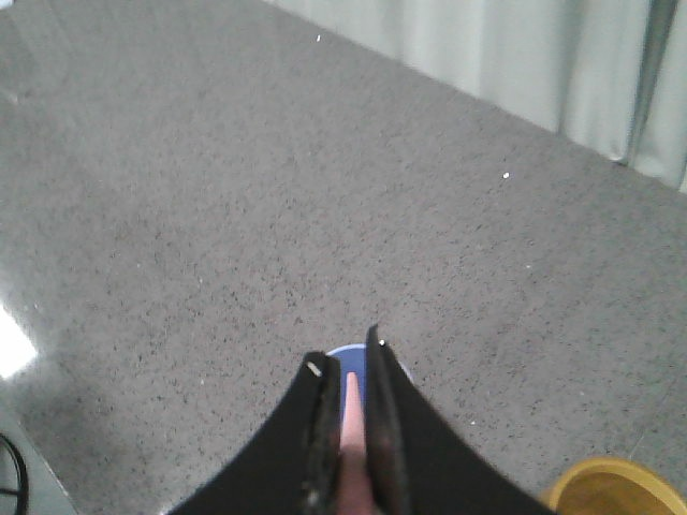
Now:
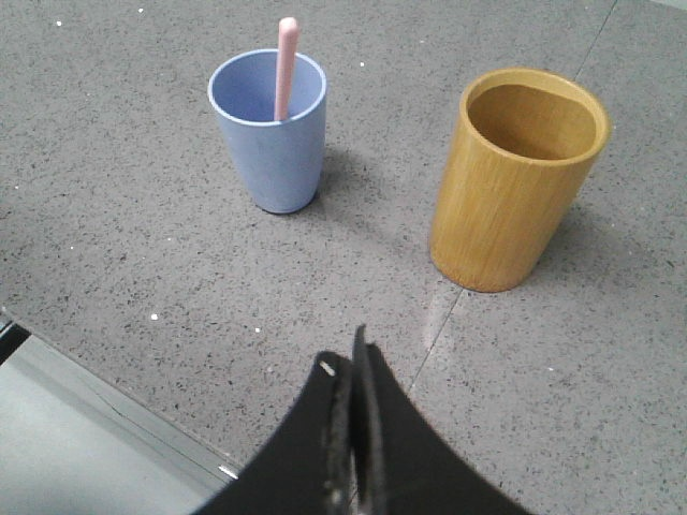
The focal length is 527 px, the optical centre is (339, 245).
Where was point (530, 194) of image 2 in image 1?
out of view
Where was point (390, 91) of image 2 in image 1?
[486, 327]
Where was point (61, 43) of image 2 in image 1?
[187, 214]
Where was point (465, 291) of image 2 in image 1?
out of view
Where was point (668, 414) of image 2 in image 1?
out of view
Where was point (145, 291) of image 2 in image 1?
out of view
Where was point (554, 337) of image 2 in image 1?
out of view
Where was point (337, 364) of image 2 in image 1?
on the gripper
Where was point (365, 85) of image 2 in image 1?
[462, 314]
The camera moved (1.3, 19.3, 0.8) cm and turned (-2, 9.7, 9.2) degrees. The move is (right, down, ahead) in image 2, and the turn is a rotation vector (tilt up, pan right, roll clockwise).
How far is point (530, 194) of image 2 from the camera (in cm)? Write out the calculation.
Same point in image 1: out of view, so can't triangulate
Estimated depth ≈ 29.4 cm
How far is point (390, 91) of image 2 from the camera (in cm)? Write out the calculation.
Same point in image 1: (486, 327)
Lens distortion: small
Corrected for the turn = (486, 327) rotated by (2, -9.7, -9.2) degrees = (403, 289)
Shift in y = 289 - 91 = 198 px
Pixels from centre = 289 - 245 = 44 px
Depth = (focal length × move down - pixels from centre × move ahead) / shift = (527 × 19.3 - 44 × 0.8) / 198 = (10171.1 - 35.2) / 198 = 10135.9 / 198 = 51.2 cm
